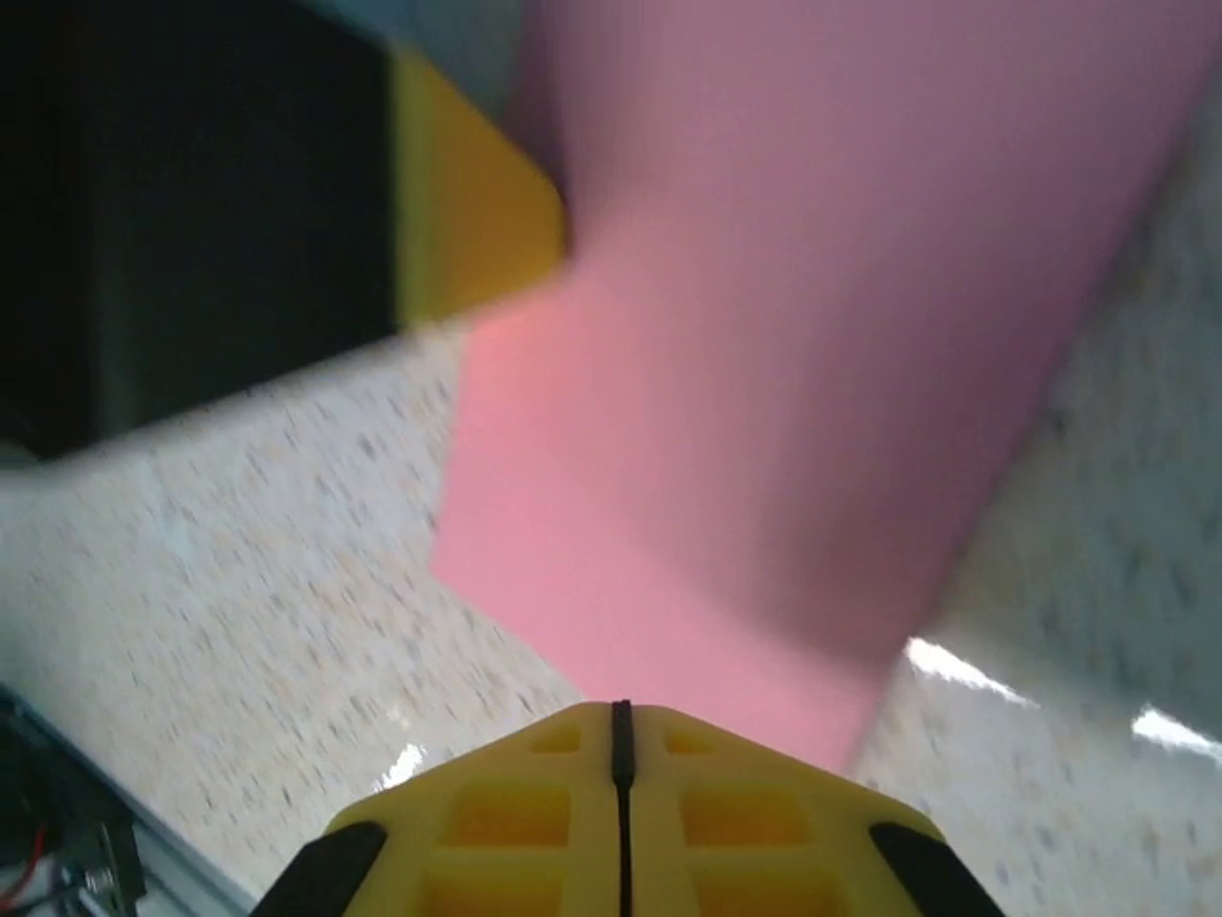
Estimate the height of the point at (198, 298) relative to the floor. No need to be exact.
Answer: 2 inches.
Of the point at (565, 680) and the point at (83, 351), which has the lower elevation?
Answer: The point at (565, 680).
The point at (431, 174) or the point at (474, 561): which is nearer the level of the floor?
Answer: The point at (474, 561).
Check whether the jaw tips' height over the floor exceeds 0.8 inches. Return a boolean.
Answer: True.
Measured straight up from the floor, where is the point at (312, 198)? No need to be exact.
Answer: 2 inches.
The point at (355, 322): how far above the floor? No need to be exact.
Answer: 2 inches.
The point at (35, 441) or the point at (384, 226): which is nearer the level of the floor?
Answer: The point at (384, 226).
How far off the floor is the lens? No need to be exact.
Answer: 4 inches.
